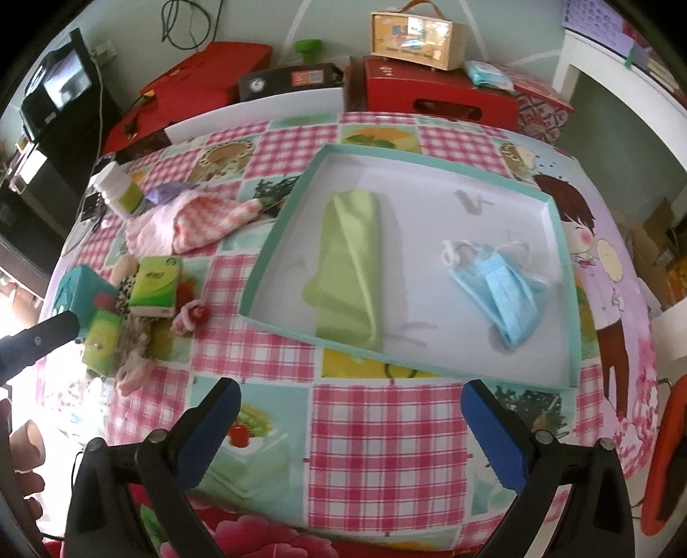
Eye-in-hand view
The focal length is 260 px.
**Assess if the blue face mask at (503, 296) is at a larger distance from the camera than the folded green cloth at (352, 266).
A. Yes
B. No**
B

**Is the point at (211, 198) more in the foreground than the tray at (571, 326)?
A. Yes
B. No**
B

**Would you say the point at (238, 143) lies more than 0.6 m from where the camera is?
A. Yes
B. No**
B

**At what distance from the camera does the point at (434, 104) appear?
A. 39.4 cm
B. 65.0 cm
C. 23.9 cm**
A

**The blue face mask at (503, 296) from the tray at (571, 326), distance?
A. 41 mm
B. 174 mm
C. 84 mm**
C

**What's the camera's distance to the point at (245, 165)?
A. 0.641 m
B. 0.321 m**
B

